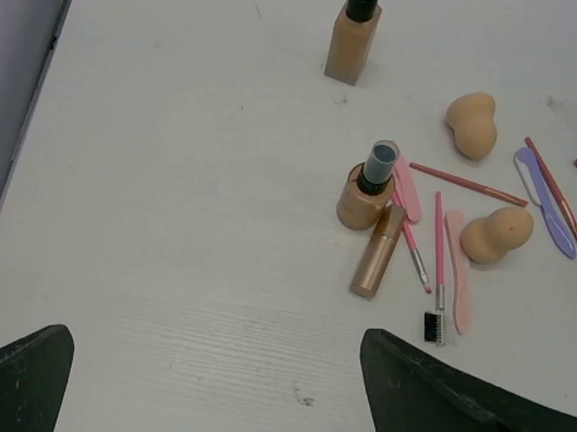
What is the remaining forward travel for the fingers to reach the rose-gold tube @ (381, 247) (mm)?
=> 186 millimeters
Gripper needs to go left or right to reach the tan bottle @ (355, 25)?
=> right
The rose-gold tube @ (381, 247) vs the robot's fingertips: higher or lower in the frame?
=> higher
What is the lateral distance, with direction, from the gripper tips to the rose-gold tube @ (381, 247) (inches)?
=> 4.8 inches to the right
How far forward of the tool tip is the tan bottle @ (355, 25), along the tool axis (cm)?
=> 33.0 centimeters
